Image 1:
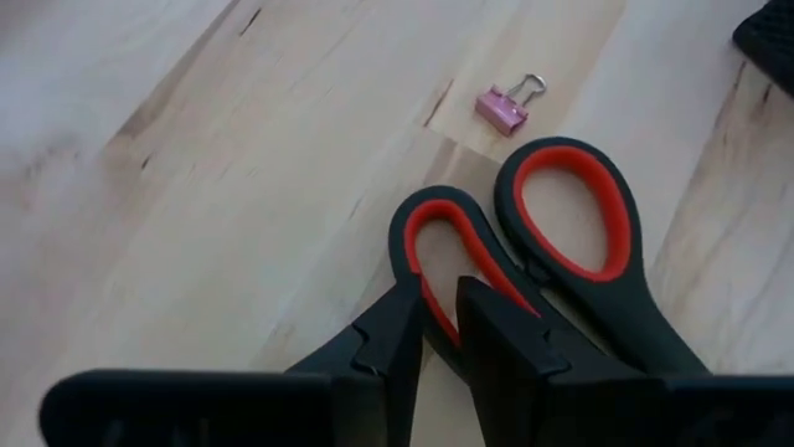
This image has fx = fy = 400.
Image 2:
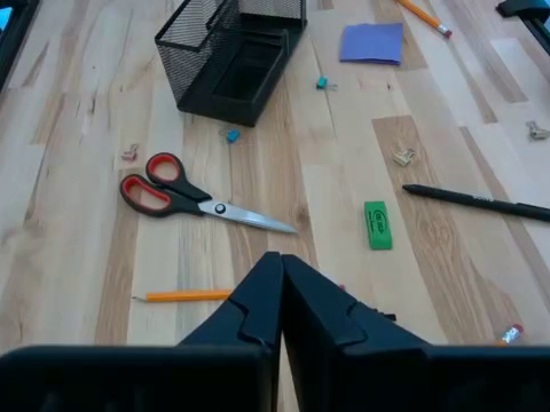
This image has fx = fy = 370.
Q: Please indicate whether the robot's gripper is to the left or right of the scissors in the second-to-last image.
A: left
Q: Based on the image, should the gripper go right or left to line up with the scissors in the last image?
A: left
